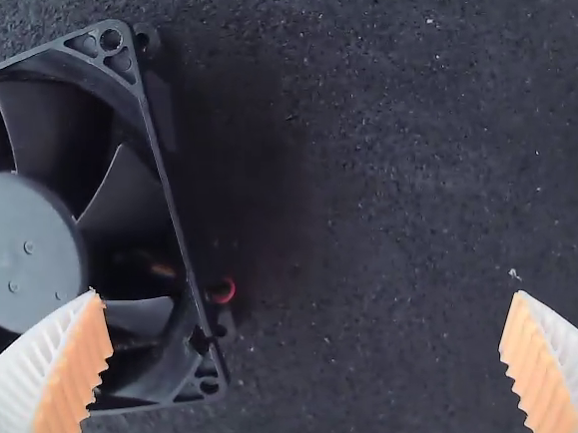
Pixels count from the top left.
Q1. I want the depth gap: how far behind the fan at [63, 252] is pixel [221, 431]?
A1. Approximately 0.056m

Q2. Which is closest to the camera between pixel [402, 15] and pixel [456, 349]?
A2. Pixel [402, 15]

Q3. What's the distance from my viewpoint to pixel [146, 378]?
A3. Approximately 0.130m

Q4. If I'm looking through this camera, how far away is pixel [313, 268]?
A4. Approximately 0.156m

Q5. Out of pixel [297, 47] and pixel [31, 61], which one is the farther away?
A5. Pixel [297, 47]

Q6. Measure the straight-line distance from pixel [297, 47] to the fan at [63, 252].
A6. Approximately 0.078m

